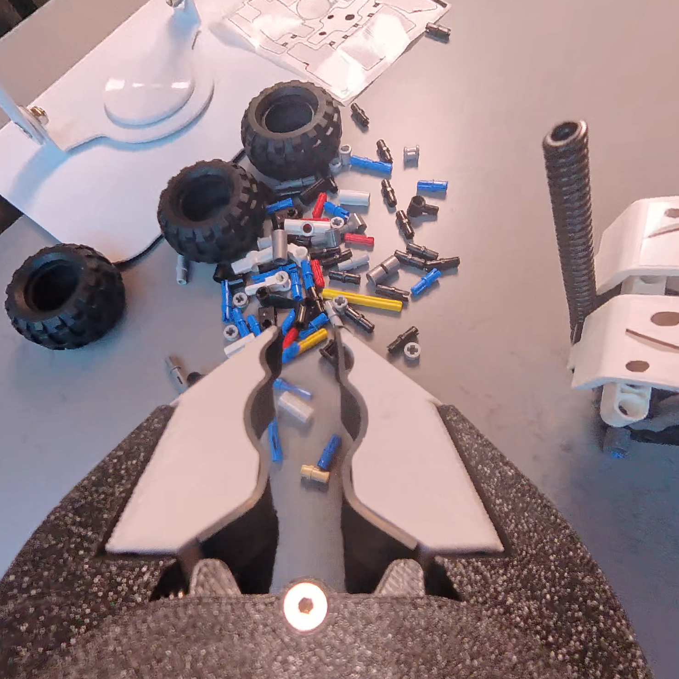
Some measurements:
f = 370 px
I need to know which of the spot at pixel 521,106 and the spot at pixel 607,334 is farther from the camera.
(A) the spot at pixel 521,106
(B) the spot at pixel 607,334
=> A
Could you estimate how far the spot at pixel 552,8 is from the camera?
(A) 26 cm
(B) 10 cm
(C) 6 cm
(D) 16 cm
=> A
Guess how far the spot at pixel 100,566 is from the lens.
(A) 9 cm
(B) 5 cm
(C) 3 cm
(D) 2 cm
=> B
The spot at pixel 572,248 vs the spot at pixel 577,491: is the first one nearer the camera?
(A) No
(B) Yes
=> B
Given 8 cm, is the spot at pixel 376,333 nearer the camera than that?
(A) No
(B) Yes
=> A
